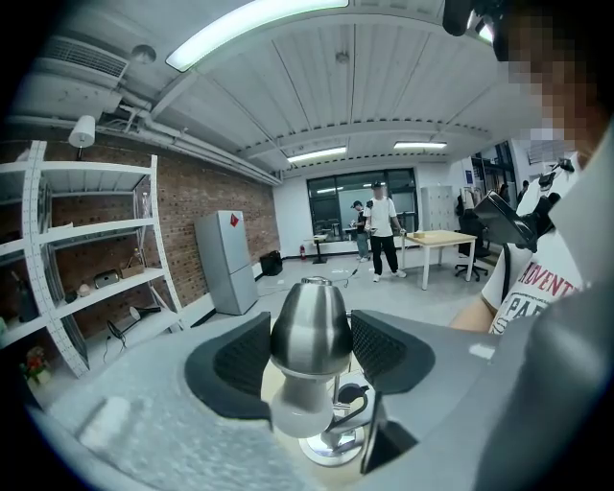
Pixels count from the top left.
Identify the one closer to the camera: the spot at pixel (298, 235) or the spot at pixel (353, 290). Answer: The spot at pixel (353, 290).
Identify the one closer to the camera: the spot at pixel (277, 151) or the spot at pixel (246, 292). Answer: The spot at pixel (246, 292).
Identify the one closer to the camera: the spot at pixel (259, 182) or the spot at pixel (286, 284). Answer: The spot at pixel (286, 284).
